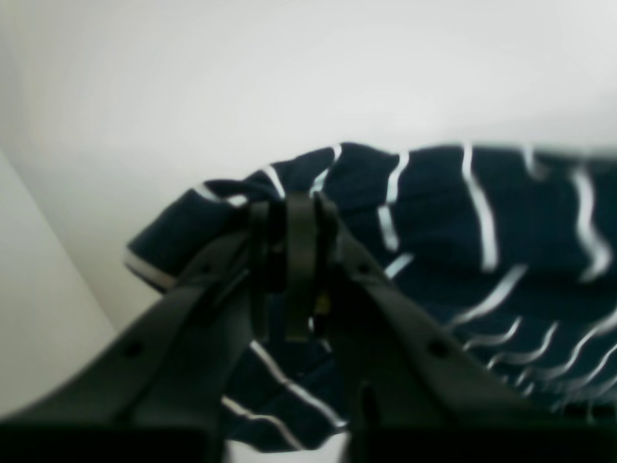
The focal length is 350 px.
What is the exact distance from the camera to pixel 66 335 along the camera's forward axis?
0.580 meters

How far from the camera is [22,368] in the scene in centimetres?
50.4

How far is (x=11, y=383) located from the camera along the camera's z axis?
0.486m

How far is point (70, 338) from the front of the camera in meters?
0.587
